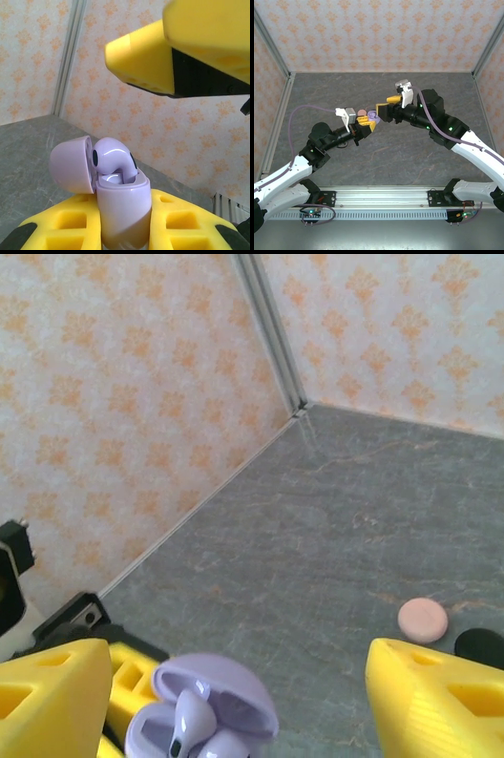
closer one? the point at (424, 337) / the pink disc at (422, 619)
Answer: The pink disc at (422, 619)
From this vantage point, how far off is the point at (197, 565)?
Answer: 653 mm
Which has more distance from the camera: the table at (401, 517) or the point at (164, 673)?
Answer: The table at (401, 517)
depth check: the point at (81, 488) vs the point at (426, 527), which is farther
Answer: The point at (81, 488)
So which is further, the point at (264, 563) or the point at (169, 430)?
Answer: The point at (169, 430)
distance from the table at (401, 517) to the point at (164, 673)?
Answer: 492 mm
